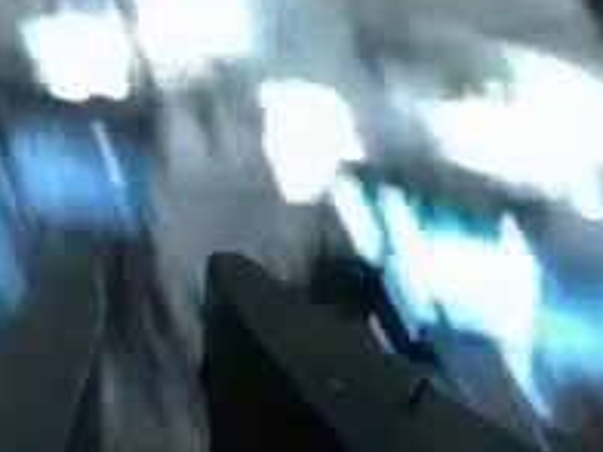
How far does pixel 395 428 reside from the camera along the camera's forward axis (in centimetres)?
7.2

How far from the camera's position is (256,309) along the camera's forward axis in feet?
0.301

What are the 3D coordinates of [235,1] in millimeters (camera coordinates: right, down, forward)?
(-208, -700, 3116)

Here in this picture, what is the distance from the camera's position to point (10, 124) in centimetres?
268.5

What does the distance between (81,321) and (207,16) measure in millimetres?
3057

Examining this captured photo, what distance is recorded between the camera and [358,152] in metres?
3.132

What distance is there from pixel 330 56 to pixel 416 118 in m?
0.324

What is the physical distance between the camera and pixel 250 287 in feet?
0.312

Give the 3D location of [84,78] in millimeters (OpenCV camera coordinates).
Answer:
(-623, -424, 2820)

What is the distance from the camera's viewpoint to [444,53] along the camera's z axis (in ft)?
11.051

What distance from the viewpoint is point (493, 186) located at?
3276 mm

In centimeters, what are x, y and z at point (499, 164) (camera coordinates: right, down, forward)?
(58.2, -19.9, 330.6)

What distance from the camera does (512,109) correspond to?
339.4 cm

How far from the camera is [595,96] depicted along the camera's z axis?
3.531 metres
